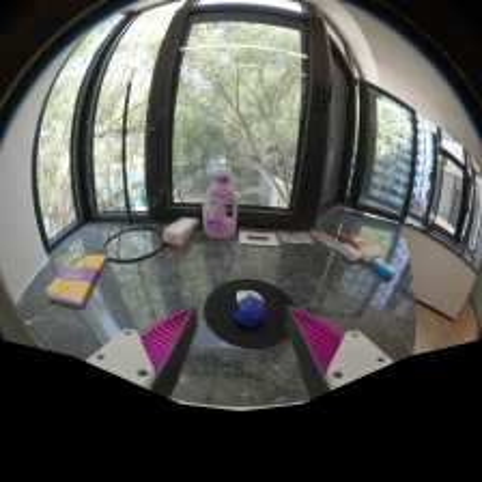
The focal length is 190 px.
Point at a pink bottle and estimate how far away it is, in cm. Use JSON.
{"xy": [216, 222], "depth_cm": 68.7}
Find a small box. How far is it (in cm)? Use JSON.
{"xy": [177, 235], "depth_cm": 62.4}
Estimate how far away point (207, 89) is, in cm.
57.9
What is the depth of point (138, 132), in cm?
62.8
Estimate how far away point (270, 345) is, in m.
0.331
